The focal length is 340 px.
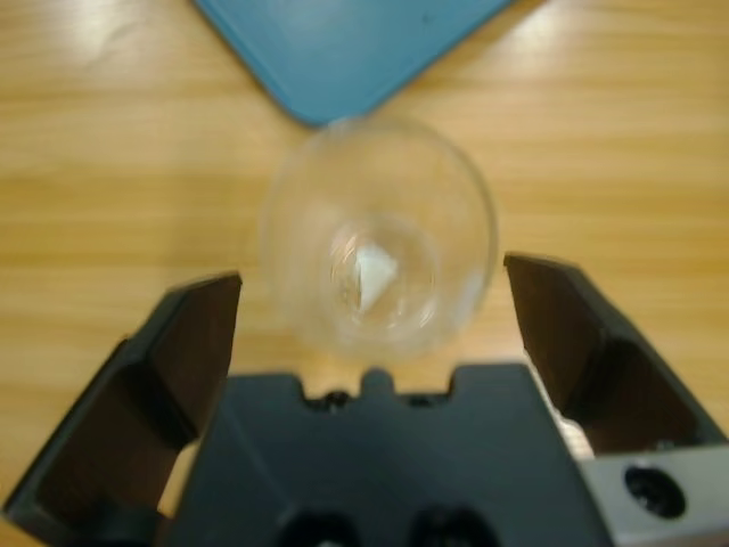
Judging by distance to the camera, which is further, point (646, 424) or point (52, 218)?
point (52, 218)

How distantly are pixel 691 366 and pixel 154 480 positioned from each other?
0.237 metres

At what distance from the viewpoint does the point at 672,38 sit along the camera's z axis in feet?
0.626

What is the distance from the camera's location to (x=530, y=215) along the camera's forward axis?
0.185m

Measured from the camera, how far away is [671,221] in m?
0.181

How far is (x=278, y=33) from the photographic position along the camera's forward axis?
199 mm

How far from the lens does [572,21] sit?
19.4 centimetres

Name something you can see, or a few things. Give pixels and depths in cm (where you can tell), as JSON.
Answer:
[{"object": "blue tray", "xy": [343, 47], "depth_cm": 19.6}, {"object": "empty glass", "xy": [378, 239]}, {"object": "wooden table", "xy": [104, 171], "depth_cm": 19.7}]

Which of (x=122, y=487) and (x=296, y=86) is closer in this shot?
(x=122, y=487)

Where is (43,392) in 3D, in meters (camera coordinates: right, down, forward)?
(-0.185, 0.055, 0.186)

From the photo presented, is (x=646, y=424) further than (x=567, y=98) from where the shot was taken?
No

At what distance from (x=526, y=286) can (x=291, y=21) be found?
0.208 m

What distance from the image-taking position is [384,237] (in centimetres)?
18.2

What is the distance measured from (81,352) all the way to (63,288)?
0.039 m

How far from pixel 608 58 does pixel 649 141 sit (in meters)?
0.054

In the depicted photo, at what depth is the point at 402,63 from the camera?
0.193 meters

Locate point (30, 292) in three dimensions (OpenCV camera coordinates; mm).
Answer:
(-198, -2, 191)

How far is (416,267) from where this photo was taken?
0.589 feet
